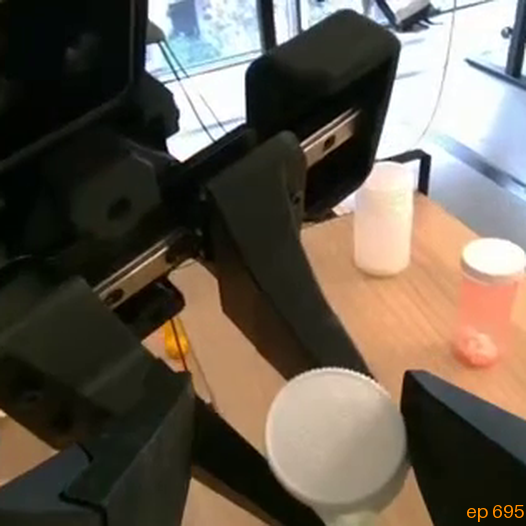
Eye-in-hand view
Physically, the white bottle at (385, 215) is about 6.7 cm in length.
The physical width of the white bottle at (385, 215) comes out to 3.3 cm.
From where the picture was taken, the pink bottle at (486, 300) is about 23.9 cm away.
